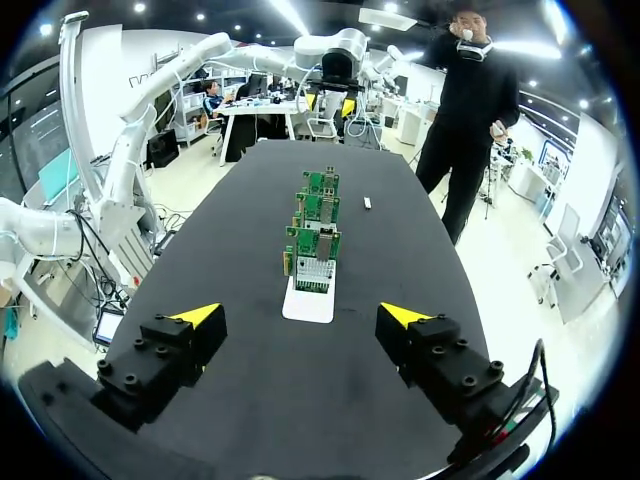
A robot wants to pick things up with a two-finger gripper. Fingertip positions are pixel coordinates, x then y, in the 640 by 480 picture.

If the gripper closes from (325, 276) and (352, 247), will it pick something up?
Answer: No

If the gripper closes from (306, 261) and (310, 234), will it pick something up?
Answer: Yes

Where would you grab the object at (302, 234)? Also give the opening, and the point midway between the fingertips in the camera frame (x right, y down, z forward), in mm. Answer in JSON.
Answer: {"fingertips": [[279, 239], [348, 255]], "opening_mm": 88, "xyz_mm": [6, 17, 257]}

